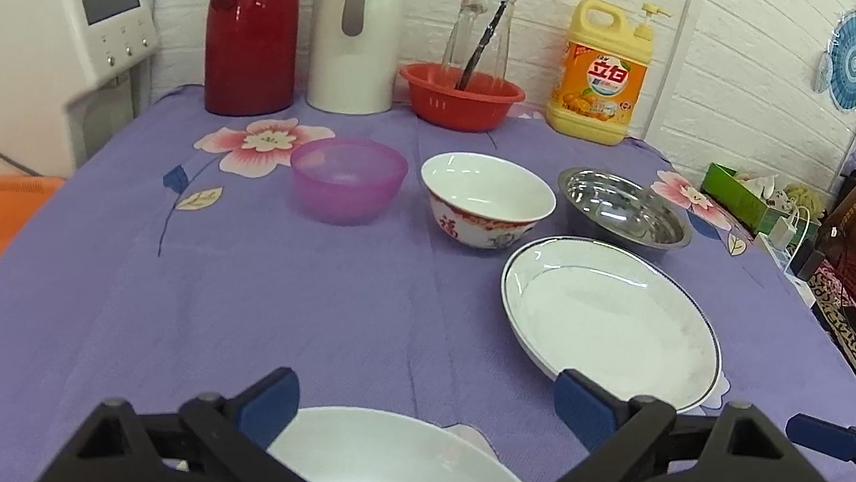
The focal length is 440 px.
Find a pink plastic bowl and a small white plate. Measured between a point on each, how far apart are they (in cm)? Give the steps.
Pink plastic bowl: pixel (357, 169), depth: about 40.5 cm
Small white plate: pixel (590, 307), depth: about 32.8 cm
Offset in the image plane: about 23.1 cm
Depth offset = 40.5 - 32.8 = 7.7 cm
Distance = sqrt(offset in the image plane^2 + depth offset^2) = sqrt(23.1^2 + 7.7^2) = 24.3 cm
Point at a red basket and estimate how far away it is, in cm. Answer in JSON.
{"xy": [475, 110], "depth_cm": 56.6}
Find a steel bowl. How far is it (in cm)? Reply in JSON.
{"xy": [609, 209], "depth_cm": 43.5}
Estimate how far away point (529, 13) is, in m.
0.653
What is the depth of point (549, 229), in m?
0.422
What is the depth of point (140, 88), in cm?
60.9
